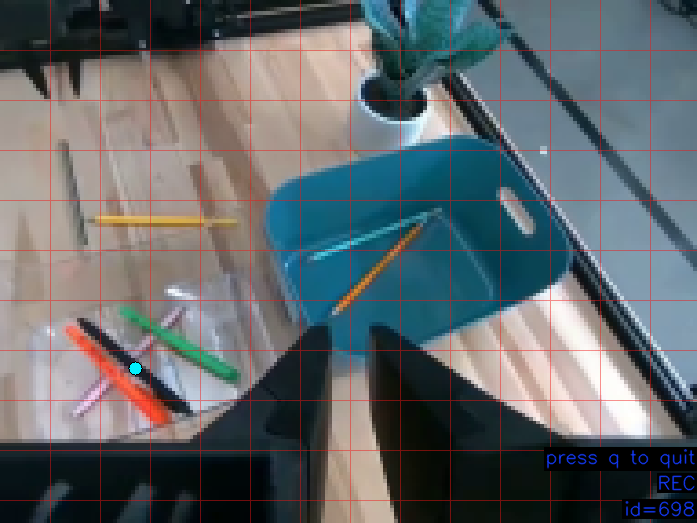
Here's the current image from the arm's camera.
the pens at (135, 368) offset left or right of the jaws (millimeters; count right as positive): -182
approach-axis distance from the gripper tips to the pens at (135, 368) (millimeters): 297
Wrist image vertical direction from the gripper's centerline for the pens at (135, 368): down
